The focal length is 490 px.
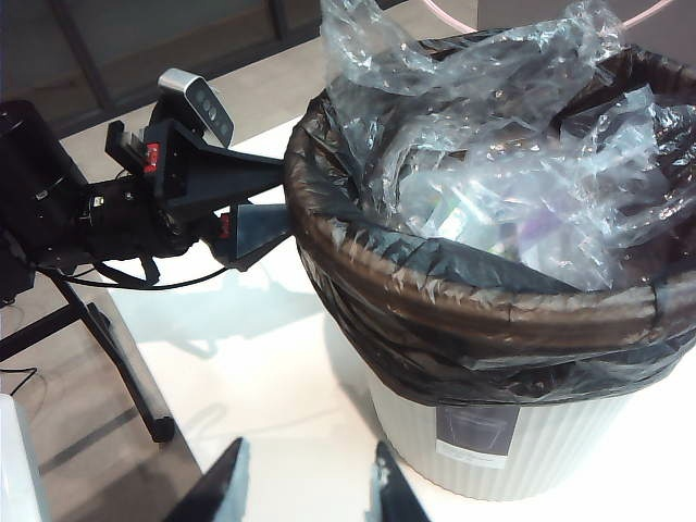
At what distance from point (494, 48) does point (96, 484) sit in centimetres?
139.9

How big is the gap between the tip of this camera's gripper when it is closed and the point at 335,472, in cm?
33.4

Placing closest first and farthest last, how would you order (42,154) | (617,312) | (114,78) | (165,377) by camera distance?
1. (617,312)
2. (42,154)
3. (165,377)
4. (114,78)

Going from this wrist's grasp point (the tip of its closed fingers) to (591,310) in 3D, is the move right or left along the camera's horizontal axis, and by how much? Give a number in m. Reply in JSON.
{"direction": "right", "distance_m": 0.092}

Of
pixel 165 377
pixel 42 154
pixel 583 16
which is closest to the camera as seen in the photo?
pixel 583 16

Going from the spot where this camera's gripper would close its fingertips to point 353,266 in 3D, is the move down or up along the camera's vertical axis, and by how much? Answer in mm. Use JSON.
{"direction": "up", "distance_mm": 34}

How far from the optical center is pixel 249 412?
44.8cm

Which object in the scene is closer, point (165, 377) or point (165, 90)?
point (165, 90)

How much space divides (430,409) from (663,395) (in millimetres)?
254

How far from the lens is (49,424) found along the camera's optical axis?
53.67 inches

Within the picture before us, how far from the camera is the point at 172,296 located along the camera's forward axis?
1.841ft

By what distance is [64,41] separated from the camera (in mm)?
2329

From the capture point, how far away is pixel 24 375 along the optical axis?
148.3 centimetres

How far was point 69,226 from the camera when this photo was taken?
33.2 cm

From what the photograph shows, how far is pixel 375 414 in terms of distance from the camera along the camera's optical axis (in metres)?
0.43

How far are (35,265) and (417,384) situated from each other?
0.920 ft

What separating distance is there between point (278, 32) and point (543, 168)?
299.1cm

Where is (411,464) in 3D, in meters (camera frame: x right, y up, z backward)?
(0.045, -0.160, -0.387)

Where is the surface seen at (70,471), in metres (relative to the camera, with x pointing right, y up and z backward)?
(-0.724, -0.541, -1.264)

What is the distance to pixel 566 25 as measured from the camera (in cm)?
20.0

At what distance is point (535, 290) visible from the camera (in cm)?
19.3

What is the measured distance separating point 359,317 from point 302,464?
23.0 cm

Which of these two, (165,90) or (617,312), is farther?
(165,90)

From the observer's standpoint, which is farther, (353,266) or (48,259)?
(48,259)

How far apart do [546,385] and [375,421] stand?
0.24 meters

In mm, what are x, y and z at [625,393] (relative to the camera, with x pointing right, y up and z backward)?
(131, -65, -241)

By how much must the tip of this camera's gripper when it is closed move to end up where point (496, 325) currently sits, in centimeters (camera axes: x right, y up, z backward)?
(6.1, 1.3, -8.5)
